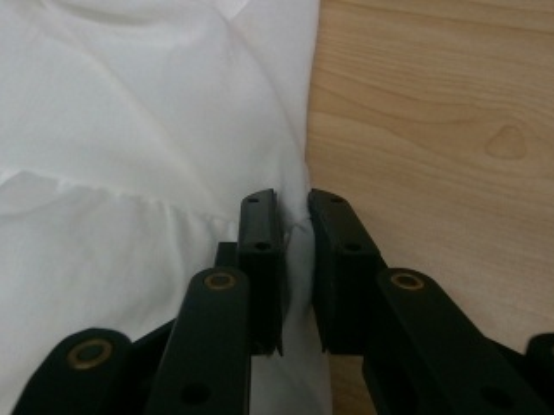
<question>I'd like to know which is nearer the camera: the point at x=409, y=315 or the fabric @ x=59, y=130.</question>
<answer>the point at x=409, y=315</answer>
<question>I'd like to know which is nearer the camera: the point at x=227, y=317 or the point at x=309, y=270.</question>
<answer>the point at x=227, y=317</answer>
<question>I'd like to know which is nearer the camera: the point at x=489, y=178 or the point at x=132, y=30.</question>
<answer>the point at x=489, y=178</answer>
